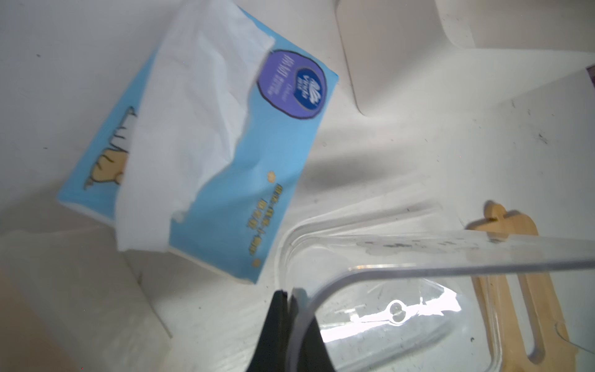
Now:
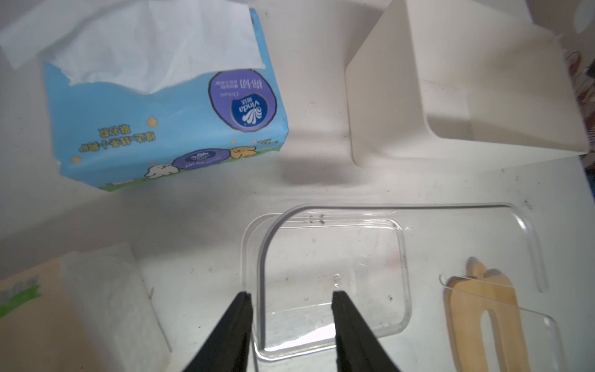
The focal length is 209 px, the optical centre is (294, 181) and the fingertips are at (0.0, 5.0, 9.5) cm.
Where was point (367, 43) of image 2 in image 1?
out of view
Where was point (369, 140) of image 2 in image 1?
[374, 80]
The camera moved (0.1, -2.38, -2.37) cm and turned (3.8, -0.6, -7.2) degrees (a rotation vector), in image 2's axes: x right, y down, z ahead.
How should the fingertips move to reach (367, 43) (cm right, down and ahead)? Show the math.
Same point in image 1: out of view, so can't triangulate
Depth ≈ 20.5 cm
Right of the camera ≈ 7.2 cm
Down from the camera ≈ -12.7 cm
From the fingertips = (right, down, depth) - fingertips = (7.2, -12.7, 20.5) - (0.0, 5.0, 9.5) = (7.2, -17.7, 11.0) cm
Between the fingers? no
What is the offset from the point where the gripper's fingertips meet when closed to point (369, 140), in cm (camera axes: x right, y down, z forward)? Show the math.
Same point in image 1: (374, 80)
Lens distortion: small, but non-square pixels can throw off triangulation
Depth ≈ 20.3 cm
Right of the camera ≈ 7.3 cm
Down from the camera ≈ -3.8 cm
From the fingertips = (right, down, depth) - fingertips = (7.3, -3.8, 20.3) - (0.0, 5.0, 9.5) = (7.3, -8.8, 10.8) cm
Between the fingers? no
